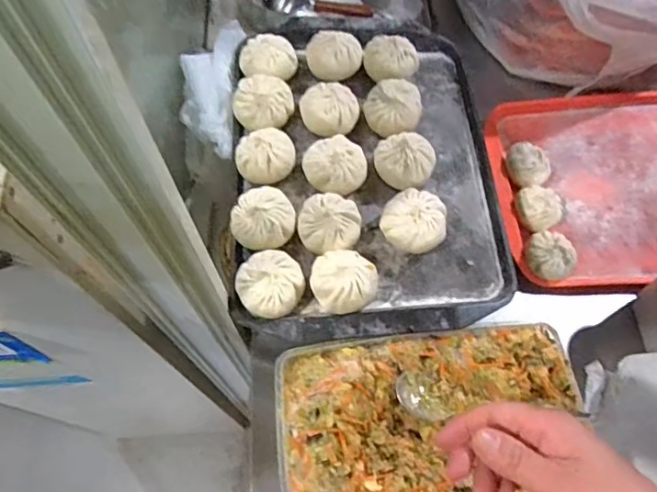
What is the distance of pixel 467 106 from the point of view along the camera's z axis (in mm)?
659

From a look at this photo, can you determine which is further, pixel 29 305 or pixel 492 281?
pixel 29 305

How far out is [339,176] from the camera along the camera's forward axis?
570 mm

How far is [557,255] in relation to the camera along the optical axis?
650mm

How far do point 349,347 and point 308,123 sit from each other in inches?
10.63

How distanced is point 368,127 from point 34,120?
1.365 ft

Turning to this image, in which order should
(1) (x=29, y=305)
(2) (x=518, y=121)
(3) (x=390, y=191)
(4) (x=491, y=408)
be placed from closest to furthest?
(4) (x=491, y=408)
(3) (x=390, y=191)
(2) (x=518, y=121)
(1) (x=29, y=305)

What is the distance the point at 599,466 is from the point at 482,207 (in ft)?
1.10

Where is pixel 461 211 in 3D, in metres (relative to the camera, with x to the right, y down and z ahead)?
(0.151, -0.039, 0.588)

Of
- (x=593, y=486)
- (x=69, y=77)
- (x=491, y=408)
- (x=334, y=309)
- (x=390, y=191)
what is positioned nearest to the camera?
(x=69, y=77)

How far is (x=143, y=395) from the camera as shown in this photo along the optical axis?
4.703 ft

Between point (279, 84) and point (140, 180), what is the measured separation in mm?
325

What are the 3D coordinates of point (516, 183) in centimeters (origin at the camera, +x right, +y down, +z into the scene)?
(26.1, -8.7, 71.7)

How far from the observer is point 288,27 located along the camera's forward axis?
0.68 meters

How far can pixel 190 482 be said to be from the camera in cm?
137.8

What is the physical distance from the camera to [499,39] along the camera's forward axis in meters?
0.82

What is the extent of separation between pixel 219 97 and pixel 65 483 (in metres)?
1.21

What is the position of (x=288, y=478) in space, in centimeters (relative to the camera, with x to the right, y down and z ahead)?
(-3.4, 20.3, 45.9)

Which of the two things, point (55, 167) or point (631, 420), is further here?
point (631, 420)

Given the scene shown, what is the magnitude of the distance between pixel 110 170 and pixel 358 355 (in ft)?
0.96

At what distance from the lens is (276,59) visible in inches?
24.78

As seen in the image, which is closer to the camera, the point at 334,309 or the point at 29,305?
the point at 334,309

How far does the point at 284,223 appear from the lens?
1.807 ft
